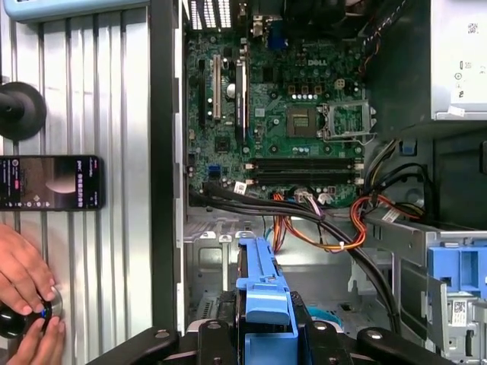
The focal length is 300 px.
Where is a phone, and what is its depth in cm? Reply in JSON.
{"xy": [36, 182], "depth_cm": 42.2}
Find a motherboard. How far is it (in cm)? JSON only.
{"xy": [279, 122], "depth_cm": 41.9}
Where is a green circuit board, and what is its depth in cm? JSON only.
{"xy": [303, 76], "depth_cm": 41.8}
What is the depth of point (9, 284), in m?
0.380
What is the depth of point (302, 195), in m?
0.398
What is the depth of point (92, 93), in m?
0.432
